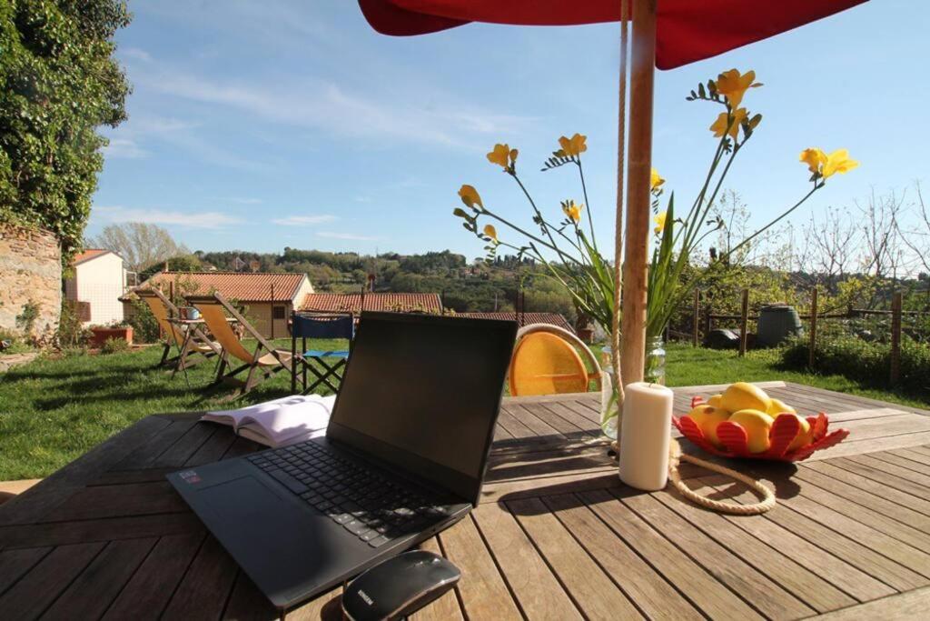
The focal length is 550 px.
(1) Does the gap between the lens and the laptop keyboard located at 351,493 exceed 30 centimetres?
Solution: yes
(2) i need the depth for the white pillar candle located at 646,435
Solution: approx. 66.2 centimetres
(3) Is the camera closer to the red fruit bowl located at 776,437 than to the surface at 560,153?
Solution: yes
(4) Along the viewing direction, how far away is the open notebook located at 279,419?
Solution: approx. 84.7 centimetres
